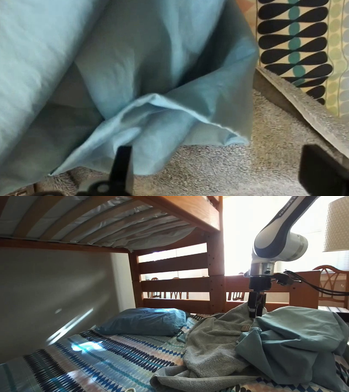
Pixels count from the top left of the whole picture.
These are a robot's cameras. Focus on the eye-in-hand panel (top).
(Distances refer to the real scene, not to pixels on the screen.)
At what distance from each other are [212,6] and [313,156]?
12.6 centimetres

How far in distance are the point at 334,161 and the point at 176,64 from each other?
13.5 cm

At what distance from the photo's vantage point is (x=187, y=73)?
0.264 m

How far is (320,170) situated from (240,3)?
273mm

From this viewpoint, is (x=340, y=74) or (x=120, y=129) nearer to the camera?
(x=120, y=129)

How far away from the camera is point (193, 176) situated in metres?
0.351

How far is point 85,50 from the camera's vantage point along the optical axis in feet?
0.693

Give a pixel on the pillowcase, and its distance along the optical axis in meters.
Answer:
(141, 58), 0.225 meters

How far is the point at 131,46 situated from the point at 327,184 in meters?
0.147

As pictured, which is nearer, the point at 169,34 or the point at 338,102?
the point at 169,34

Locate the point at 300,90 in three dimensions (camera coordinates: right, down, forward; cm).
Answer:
(15.7, -0.9, 40.1)

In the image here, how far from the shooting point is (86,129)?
0.807 feet

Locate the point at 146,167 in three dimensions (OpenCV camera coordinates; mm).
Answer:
(-22, 56, 250)

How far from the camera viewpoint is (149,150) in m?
0.244

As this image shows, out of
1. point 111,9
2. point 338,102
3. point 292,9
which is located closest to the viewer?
point 111,9

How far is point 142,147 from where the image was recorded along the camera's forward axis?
0.800 ft

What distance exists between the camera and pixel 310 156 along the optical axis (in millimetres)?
151

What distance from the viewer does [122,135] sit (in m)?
0.237
